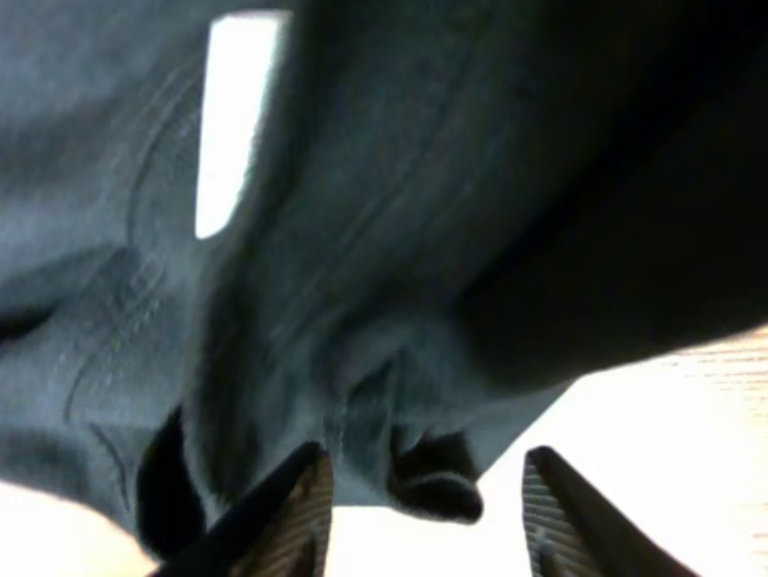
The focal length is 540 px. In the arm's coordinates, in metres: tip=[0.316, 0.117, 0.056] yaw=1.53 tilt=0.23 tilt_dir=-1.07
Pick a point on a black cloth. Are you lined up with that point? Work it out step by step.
Black cloth: pixel (590, 167)
Going straight down, the gripper lands at: (472, 282)
Error right in the image ≈ 0.024 m
Error up in the image ≈ 0.040 m
Image right, in the arm's axes = (cos(yaw), sin(yaw)) = (cos(1.53), sin(1.53)) = (0.041, 0.999)
Image up, in the arm's axes = (-sin(yaw), cos(yaw)) = (-0.999, 0.041)
Move = error right × image right + error up × image up = 0.024 × (0.041, 0.999) + 0.040 × (-0.999, 0.041) = (-0.039, 0.026) m
New position = tip + move = (0.316, 0.117) + (-0.039, 0.026) = (0.277, 0.143) m
Distance to move = √((-0.039)² + 0.026²) = 0.047 m
Lined up (within 0.02 m)? 0.047 ≥ 0.02, so no
